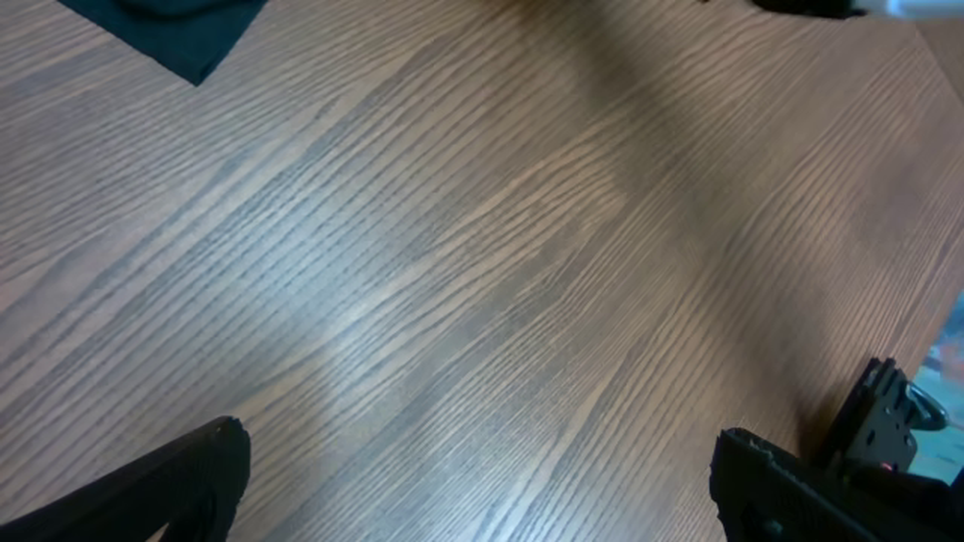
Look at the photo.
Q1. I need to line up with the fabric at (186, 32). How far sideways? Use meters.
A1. left: 0.187 meters

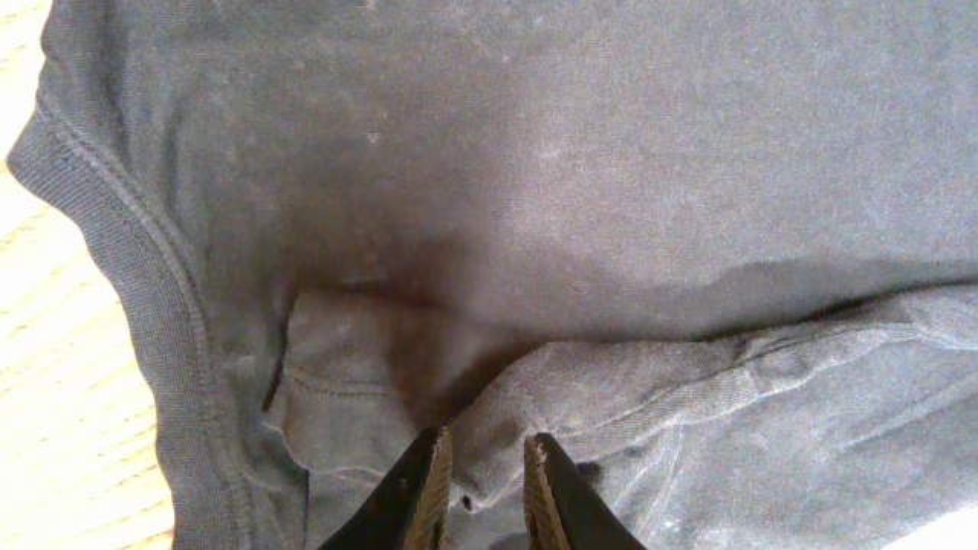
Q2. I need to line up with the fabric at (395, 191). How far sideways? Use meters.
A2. left: 0.026 meters

